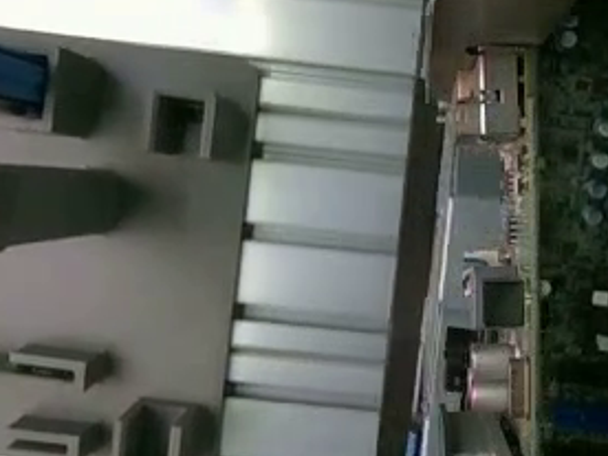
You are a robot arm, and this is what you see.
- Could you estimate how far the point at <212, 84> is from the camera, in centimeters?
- 43 cm or so.
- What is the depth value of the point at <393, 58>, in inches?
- Somewhere near 17 in.
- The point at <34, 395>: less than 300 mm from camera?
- no
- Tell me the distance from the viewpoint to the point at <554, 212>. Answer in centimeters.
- Around 40 cm.
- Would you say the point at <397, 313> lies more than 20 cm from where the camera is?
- yes
